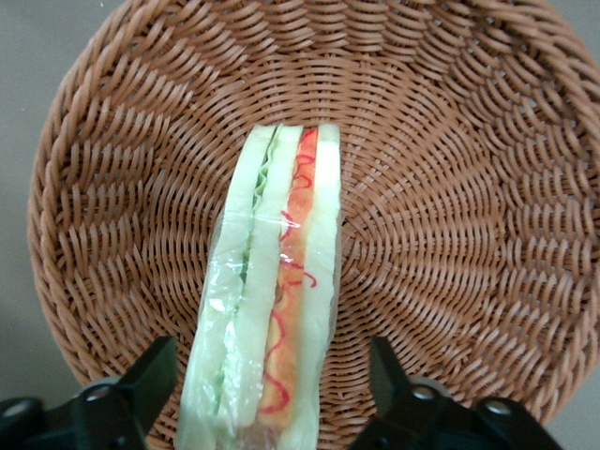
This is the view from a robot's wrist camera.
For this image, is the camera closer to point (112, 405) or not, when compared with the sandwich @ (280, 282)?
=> Yes.
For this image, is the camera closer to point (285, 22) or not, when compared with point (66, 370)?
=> Yes.
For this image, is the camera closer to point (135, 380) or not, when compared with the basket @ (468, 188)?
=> Yes.
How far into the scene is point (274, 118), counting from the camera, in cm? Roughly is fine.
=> Approximately 21 centimetres.
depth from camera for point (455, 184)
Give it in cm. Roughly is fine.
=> Approximately 21 centimetres.
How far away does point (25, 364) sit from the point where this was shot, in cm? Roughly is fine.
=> Approximately 24 centimetres.
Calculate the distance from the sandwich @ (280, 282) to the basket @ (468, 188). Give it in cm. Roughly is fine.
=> Approximately 14 centimetres.
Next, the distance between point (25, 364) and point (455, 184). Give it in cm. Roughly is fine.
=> Approximately 30 centimetres.
